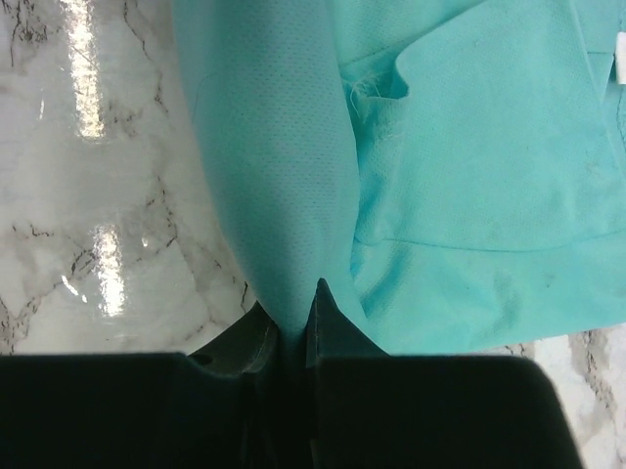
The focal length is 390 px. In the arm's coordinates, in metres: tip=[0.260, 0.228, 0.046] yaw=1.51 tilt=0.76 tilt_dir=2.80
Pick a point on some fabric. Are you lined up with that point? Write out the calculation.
Fabric: at (416, 153)
Spot straight below the gripper: (285, 269)
Error right in the image ≈ 0.061 m
Error up in the image ≈ 0.053 m
Image right, in the arm's axes = (cos(yaw), sin(yaw)) = (cos(1.51), sin(1.51)) = (0.061, 0.998)
Image up, in the arm's axes = (-sin(yaw), cos(yaw)) = (-0.998, 0.061)
Move = error right × image right + error up × image up = 0.061 × (0.061, 0.998) + 0.053 × (-0.998, 0.061) = (-0.049, 0.064) m
Target = tip + move = (0.260, 0.228) + (-0.049, 0.064) = (0.211, 0.292) m
Length of the move = √((-0.049)² + 0.064²) = 0.081 m
Lined up (within 0.02 m)? 0.081 ≥ 0.02, so no
